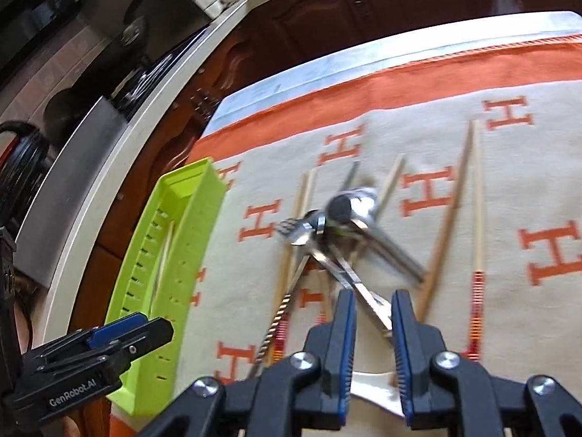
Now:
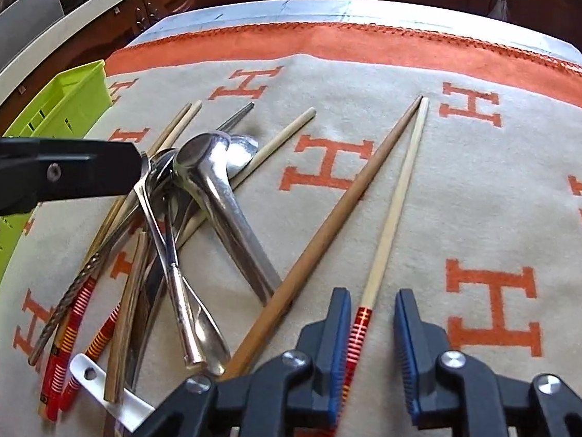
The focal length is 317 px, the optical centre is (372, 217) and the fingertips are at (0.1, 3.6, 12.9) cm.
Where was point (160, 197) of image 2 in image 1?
[321, 245]
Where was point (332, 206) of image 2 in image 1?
[440, 217]
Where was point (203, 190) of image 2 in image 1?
[357, 232]
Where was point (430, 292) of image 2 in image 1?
[513, 252]
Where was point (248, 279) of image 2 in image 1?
[408, 274]
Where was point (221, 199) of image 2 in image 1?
[374, 232]
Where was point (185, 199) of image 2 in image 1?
[342, 241]
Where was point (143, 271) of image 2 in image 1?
[331, 294]
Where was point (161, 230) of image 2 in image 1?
[336, 265]
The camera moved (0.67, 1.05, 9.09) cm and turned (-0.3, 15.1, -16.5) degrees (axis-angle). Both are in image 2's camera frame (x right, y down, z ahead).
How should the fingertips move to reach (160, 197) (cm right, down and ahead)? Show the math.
In image 1: (321, 245)
Lens distortion: too large to triangulate
Depth by eye ~ 14.1 cm
Right of the camera ~ -11.3 cm
Down from the camera ~ -1.1 cm
From the fingertips = (right, down, depth) - fingertips = (-11.3, -1.1, 14.1) - (0.1, 3.6, 12.9) = (-11.4, -4.7, 1.2) cm
Between the fingers? no
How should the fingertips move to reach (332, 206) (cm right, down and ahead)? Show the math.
In image 1: (440, 217)
Lens distortion: too large to triangulate
Depth by eye ~ 15.6 cm
Right of the camera = (x - centre x) * depth / focal length = (332 - 372) * 15.6 / 317 = -2.0 cm
Down from the camera = (y - centre y) * depth / focal length = (206 - 217) * 15.6 / 317 = -0.5 cm
From the fingertips = (right, down, depth) - fingertips = (-2.0, -0.5, 15.6) - (0.1, 3.6, 12.9) = (-2.1, -4.1, 2.7) cm
Between the fingers? no
